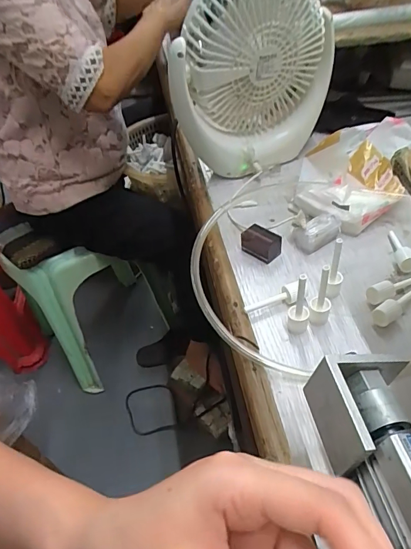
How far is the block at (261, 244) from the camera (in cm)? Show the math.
Endpoints: (241, 233), (280, 253)
Actual span ≈ 4.8 cm
Span in pixels = √((280 − 241)² + (253 − 233)²) = 44 px
Focal length ≈ 410 px
Depth = focal length × actual span / span in pixels = 410 × 4.8 / 44 = 44.7 cm
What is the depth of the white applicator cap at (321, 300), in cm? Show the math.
Endpoints: (323, 267), (323, 325)
Actual span ≈ 5.1 cm
Span in pixels = 325 − 267 = 58 px
Depth = focal length × actual span / span in pixels = 410 × 5.1 / 58 = 36.1 cm
